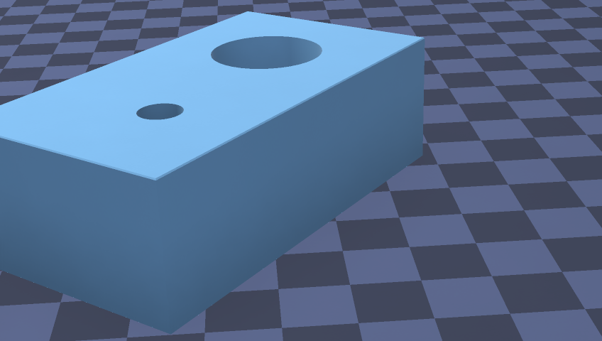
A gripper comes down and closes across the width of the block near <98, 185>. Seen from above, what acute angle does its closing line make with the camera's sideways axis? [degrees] 35
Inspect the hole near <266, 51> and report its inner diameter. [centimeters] 5
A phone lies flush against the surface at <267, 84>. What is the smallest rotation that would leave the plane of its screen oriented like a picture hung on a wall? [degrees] 90
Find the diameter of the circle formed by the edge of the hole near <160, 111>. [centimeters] 2
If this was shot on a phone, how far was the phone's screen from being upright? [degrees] 24
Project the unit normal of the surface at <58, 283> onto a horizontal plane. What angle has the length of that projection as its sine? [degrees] 90
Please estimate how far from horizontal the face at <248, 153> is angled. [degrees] 90
